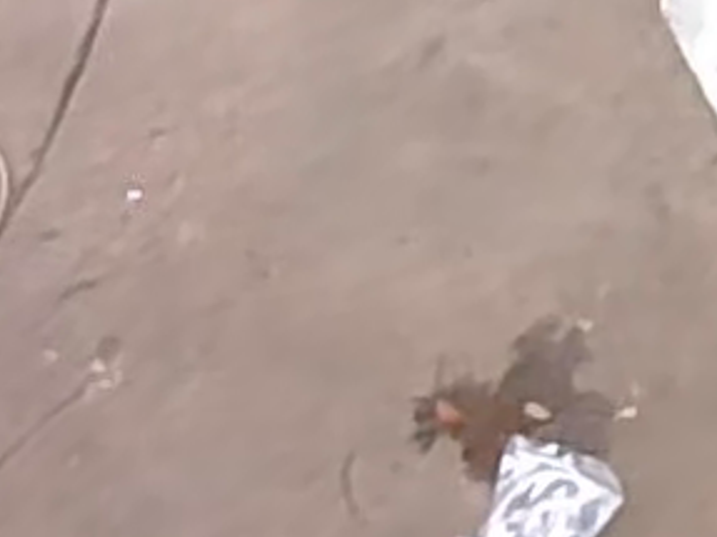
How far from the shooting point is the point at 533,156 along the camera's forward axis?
5.130 ft

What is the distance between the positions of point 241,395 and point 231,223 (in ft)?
0.51

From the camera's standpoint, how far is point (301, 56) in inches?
61.15

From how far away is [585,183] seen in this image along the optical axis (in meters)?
1.56

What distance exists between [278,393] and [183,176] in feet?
0.70

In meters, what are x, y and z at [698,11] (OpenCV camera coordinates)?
(0.149, -0.113, 0.777)

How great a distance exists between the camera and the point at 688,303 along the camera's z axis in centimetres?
152.3

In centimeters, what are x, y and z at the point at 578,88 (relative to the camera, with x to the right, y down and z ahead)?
(19.8, -16.3, 159.1)

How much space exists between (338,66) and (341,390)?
30.4cm

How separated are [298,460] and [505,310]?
0.740ft

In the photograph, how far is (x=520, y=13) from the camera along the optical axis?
159.9 centimetres

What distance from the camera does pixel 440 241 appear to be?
1.52 m

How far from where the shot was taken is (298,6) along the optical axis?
157.5 centimetres

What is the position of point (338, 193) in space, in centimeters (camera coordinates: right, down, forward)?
(-1.8, -6.6, 151.6)

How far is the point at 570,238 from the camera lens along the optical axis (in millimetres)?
1538

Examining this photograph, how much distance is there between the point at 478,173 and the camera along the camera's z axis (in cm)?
155.0

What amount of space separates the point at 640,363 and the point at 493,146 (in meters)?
0.24

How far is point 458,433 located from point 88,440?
311mm
